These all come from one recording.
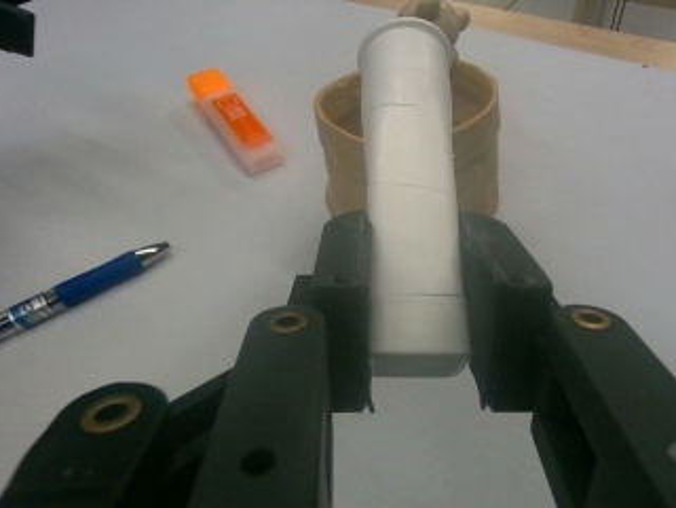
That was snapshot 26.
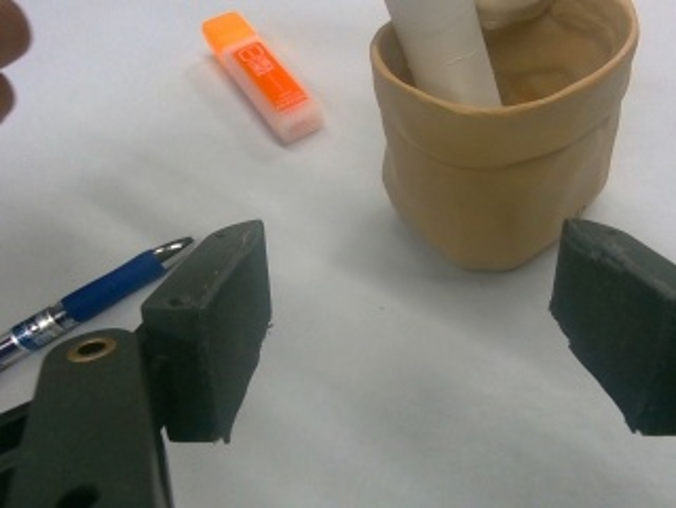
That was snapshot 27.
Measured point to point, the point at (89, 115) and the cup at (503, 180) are 0.254 m apart.
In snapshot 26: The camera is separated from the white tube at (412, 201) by 0.088 m.
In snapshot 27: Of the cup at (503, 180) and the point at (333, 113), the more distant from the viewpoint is the point at (333, 113).
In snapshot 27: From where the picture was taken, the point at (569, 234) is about 0.091 m away.
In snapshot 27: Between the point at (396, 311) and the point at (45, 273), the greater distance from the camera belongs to the point at (45, 273).
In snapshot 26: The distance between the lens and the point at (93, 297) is 0.234 m.
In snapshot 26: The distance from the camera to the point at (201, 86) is 0.333 m.
